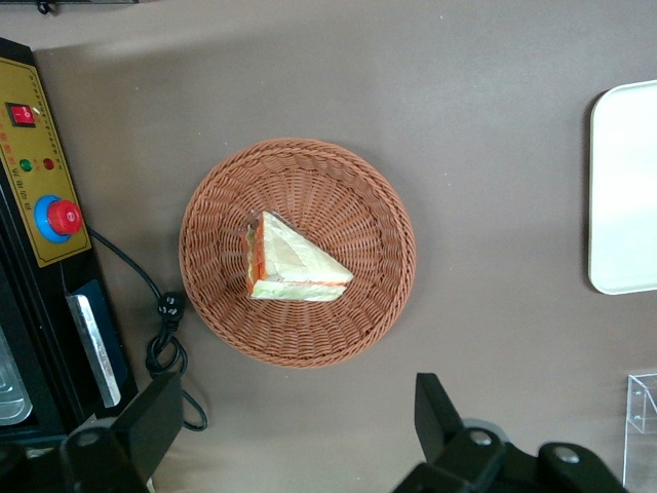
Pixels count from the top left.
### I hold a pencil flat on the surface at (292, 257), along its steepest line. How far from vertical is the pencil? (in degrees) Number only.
15

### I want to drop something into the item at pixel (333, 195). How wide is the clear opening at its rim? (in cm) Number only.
27

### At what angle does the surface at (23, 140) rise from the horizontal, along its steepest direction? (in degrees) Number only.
84

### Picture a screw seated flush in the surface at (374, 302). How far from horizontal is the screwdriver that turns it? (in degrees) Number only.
35

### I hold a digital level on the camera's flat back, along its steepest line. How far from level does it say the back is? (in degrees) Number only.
14

